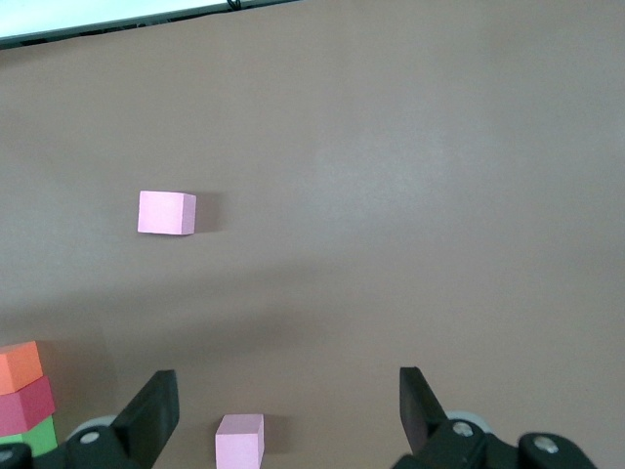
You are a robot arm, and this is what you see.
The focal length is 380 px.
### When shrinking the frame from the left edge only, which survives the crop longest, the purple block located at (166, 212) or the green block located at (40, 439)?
The purple block

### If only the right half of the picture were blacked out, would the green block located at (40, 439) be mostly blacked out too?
No

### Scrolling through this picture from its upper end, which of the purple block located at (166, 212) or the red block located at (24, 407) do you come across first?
The purple block

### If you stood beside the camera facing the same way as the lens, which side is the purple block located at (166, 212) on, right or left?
Left

